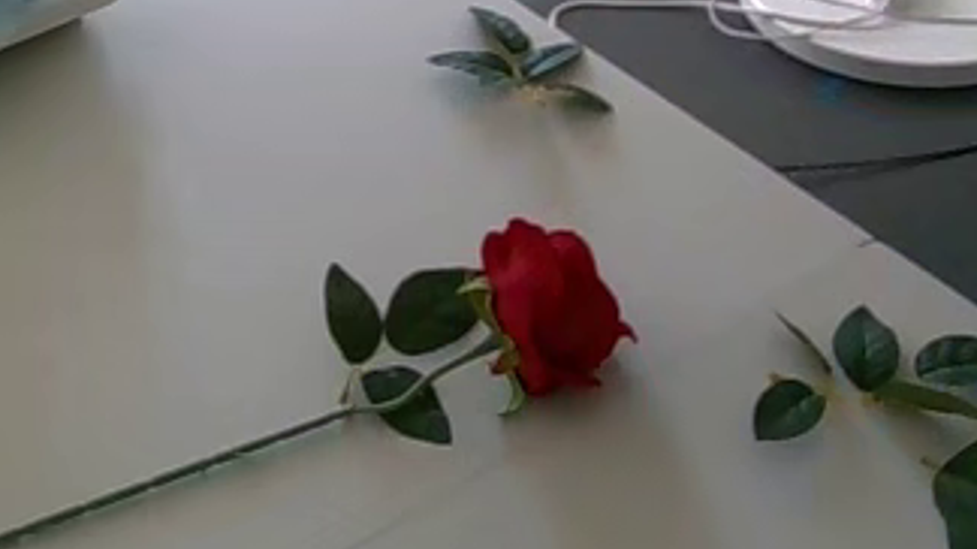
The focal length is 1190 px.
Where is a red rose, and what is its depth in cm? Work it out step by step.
Pixel: (556, 303)
Edge pixels: (509, 223), (590, 385)
Apparent size = sqrt((590 - 509)^2 + (385 - 223)^2) = 181 px
True size: about 9.0 cm
Depth = focal length * true size / apparent size = 1190 * 9.0 / 181 = 59.2 cm
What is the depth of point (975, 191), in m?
1.76
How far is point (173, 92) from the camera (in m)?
0.83
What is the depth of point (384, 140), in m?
0.77
